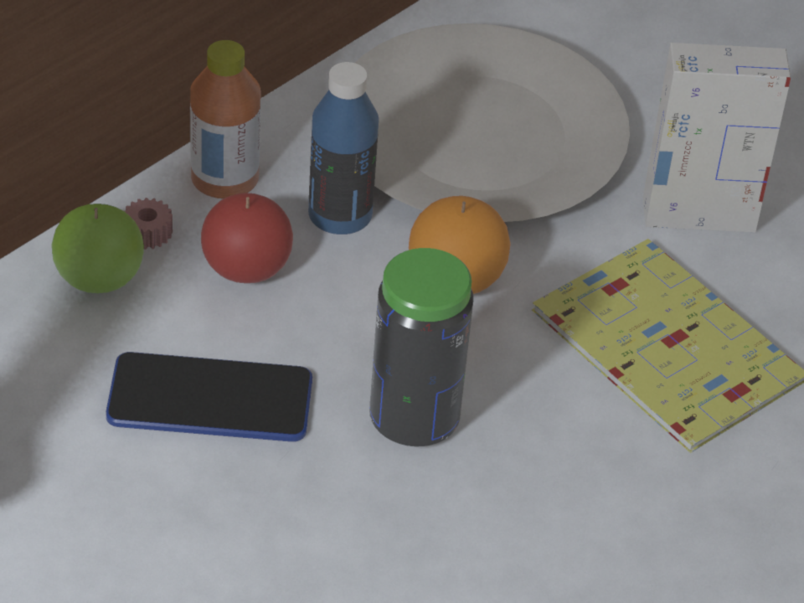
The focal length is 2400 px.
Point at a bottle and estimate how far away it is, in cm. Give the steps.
Location: (343, 153)
Edge pixels: (310, 146), (376, 150)
Span in pixels = √((376 − 310)² + (150 − 146)²) = 66 px
Actual span ≈ 5.3 cm
Distance = focal length × actual span ÷ span in pixels = 2400 × 5.3 ÷ 66 = 192.7 cm
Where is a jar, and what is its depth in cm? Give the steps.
Location: (420, 347)
Edge pixels: (374, 343), (467, 351)
Span in pixels = √((467 − 374)² + (351 − 343)²) = 93 px
Actual span ≈ 6.9 cm
Distance = focal length × actual span ÷ span in pixels = 2400 × 6.9 ÷ 93 = 178.1 cm
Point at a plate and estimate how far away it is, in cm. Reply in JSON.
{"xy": [492, 120], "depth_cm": 209.4}
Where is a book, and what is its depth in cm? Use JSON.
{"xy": [669, 344], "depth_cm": 191.1}
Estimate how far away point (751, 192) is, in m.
1.986
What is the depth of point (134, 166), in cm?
265.7
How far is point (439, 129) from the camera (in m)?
2.082
